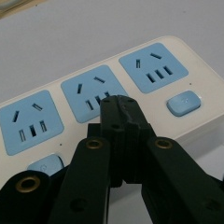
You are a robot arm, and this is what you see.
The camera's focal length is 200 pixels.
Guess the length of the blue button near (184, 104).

1.8 centimeters.

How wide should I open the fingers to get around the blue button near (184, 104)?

1.1 centimeters.

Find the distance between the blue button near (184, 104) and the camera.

11.3 centimeters.

